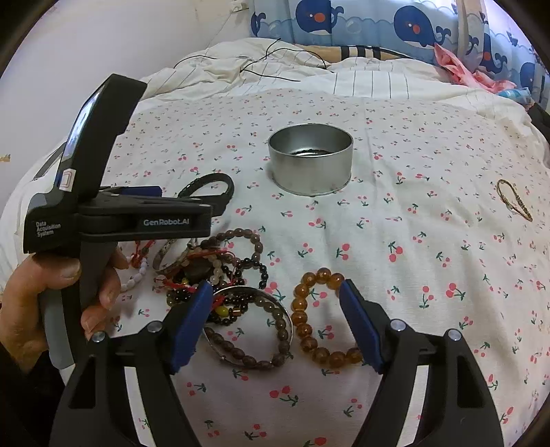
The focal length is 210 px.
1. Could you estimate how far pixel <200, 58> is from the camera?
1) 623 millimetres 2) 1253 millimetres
1
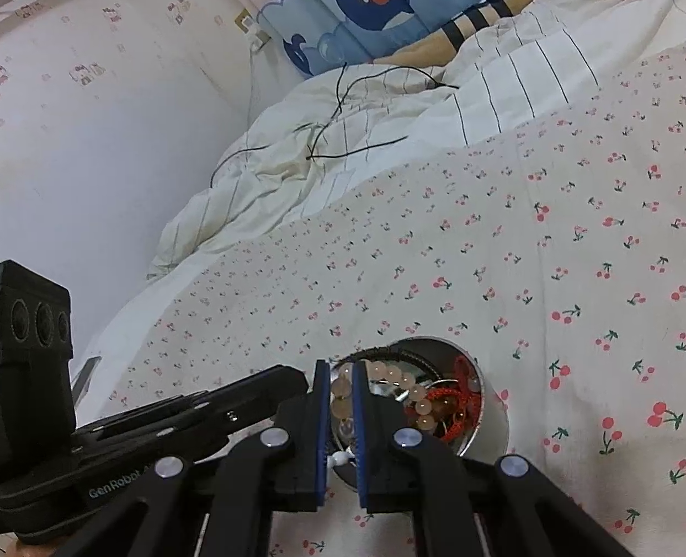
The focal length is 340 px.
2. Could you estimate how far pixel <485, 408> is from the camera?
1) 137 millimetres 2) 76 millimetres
1
